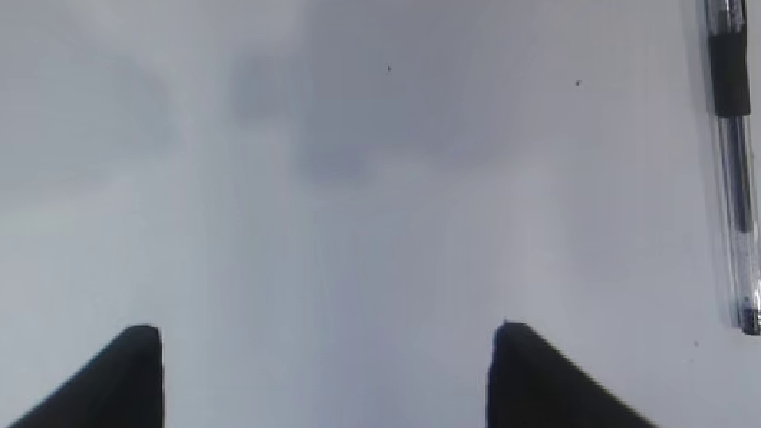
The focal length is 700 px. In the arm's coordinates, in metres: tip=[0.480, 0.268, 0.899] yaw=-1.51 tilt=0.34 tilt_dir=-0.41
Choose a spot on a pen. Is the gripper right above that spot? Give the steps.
Pen: at (733, 112)
Going straight down, the gripper lands at: (265, 254)
Gap right in the image ≈ 0.168 m
Gap up in the image ≈ 0.052 m
Image right, in the arm's axes = (cos(yaw), sin(yaw)) = (cos(-1.51), sin(-1.51)) = (0.061, -0.998)
Image up, in the arm's axes = (-sin(yaw), cos(yaw)) = (0.998, 0.061)
Move = gap right × image right + gap up × image up = 0.168 × (0.061, -0.998) + 0.052 × (0.998, 0.061) = (0.062, -0.164) m
Goal = tip + move = (0.480, 0.268) + (0.062, -0.164) = (0.542, 0.104) m
Length of the move = √(0.062² + (-0.164)²) = 0.175 m
Lined up (within 0.02 m)? 0.175 ≥ 0.02, so no
